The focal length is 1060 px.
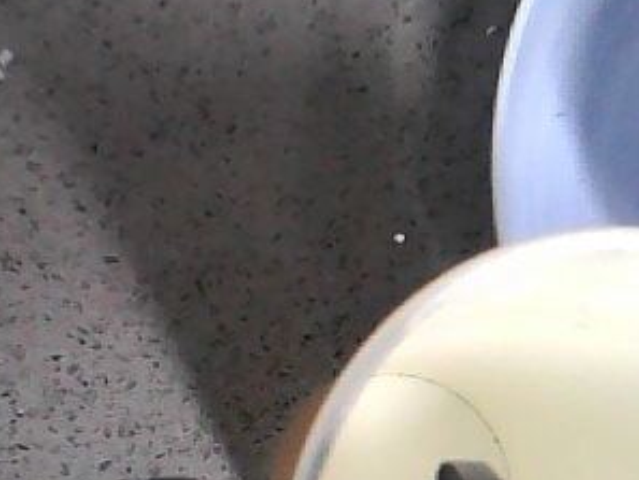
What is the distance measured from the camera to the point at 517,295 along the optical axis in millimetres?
168

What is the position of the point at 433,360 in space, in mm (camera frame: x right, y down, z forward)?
(24, 25, 218)

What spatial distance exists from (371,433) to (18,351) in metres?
0.084

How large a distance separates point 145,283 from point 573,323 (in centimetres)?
11.1

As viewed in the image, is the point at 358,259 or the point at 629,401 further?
the point at 358,259

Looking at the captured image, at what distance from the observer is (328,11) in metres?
0.268

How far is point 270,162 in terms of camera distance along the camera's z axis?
0.261 meters

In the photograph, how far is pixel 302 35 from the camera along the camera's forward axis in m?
0.267

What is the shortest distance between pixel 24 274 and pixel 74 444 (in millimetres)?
41

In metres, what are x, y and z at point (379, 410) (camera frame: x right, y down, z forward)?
(0.014, 0.040, 0.246)

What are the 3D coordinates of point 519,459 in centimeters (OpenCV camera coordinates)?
(4.4, 4.8, 23.0)

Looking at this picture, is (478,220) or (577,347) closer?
(577,347)

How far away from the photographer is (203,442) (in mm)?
249

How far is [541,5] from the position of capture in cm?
25.6

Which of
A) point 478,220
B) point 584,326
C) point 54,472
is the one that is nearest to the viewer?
point 584,326

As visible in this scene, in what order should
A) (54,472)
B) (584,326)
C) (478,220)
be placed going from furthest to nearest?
(478,220), (54,472), (584,326)

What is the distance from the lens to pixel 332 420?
0.435ft

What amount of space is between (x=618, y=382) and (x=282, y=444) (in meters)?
0.094

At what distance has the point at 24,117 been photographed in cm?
25.4

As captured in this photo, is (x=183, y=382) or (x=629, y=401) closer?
(x=629, y=401)

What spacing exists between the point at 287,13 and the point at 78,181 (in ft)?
0.219

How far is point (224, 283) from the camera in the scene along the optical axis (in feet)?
0.837

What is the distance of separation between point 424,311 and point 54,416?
5.45 inches
